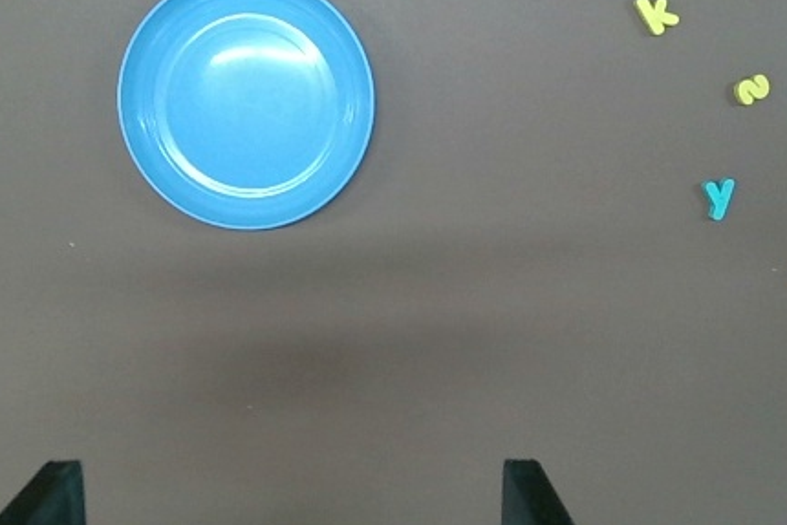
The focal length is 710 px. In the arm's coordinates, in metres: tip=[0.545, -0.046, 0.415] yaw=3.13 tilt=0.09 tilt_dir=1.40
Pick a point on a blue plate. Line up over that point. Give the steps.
Blue plate: at (247, 101)
Spot straight below the gripper: (335, 194)
Offset right in the image ≈ -0.068 m
Offset up in the image ≈ 0.074 m
Image right, in the arm's axes = (cos(yaw), sin(yaw)) = (cos(3.13), sin(3.13)) = (-1.000, 0.012)
Image up, in the arm's axes = (-sin(yaw), cos(yaw)) = (-0.012, -1.000)
Move = offset right × image right + offset up × image up = -0.068 × (-1.000, 0.012) + 0.074 × (-0.012, -1.000) = (0.067, -0.075) m
Target = tip + move = (0.545, -0.046) + (0.067, -0.075) = (0.612, -0.121) m
Length of the move = √(0.067² + (-0.075)²) = 0.101 m
Lined up before the move (within 0.02 m)? 0.101 ≥ 0.02, so no
